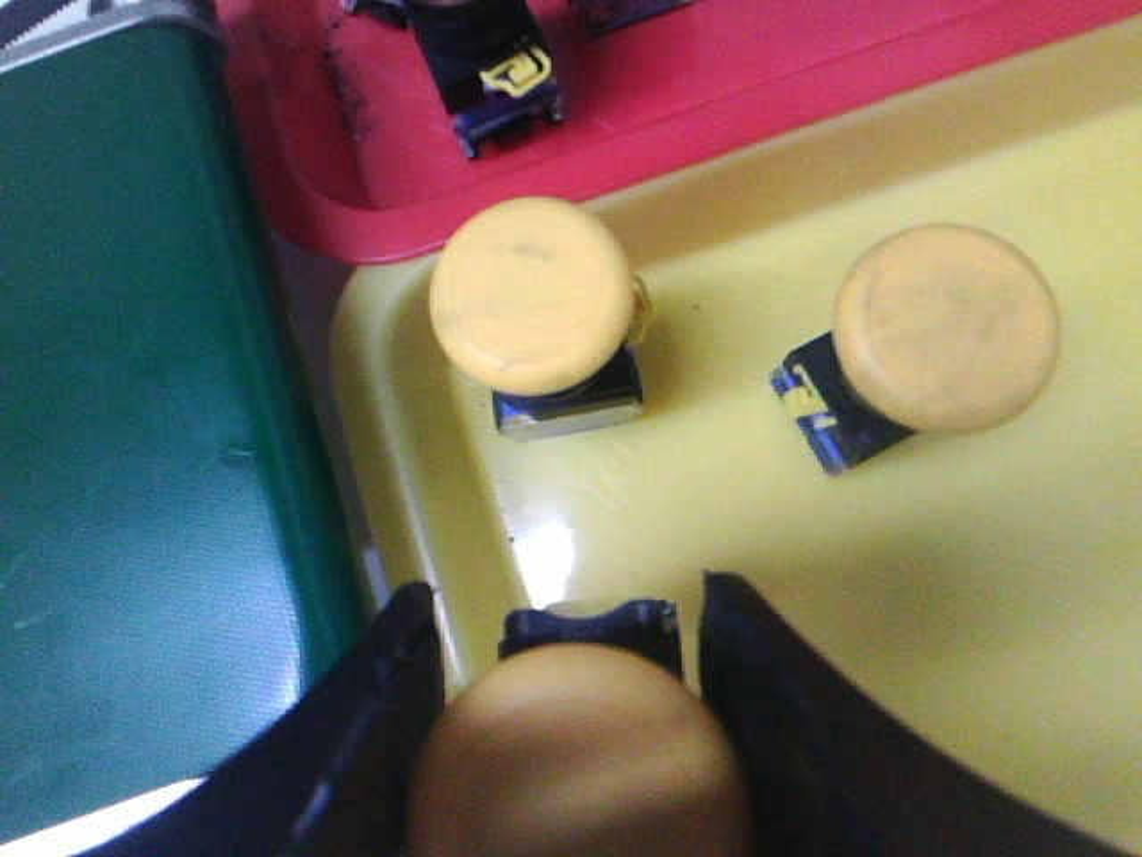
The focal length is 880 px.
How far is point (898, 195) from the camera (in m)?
0.24
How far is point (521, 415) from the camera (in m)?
0.21
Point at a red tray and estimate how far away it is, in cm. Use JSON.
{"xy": [363, 170], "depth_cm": 24.9}
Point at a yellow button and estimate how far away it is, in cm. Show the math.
Location: (532, 281)
Endpoints: (460, 367), (602, 226)
Apparent size = sqrt((602 - 460)^2 + (367 - 226)^2) = 200 px
Actual size: about 3.7 cm
Distance = focal length * actual size / apparent size = 880 * 3.7 / 200 = 16.3 cm
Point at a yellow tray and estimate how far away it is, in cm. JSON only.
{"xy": [960, 572], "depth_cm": 21.6}
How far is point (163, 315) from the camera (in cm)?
17.2
